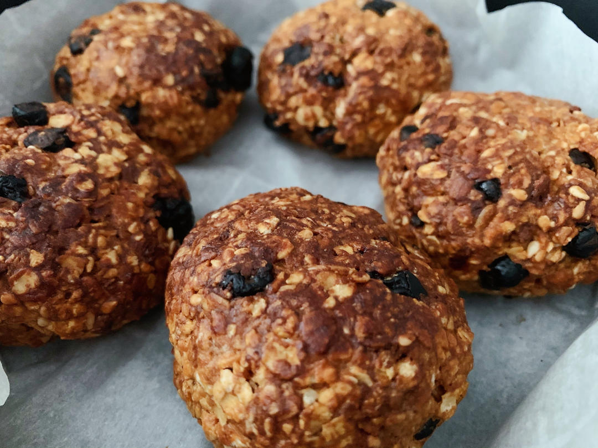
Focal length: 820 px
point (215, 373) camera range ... 6.4 inches
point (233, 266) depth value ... 6.6 inches
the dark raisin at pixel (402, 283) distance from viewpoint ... 6.6 inches
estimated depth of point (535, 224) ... 7.3 inches
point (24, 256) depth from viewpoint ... 7.0 inches
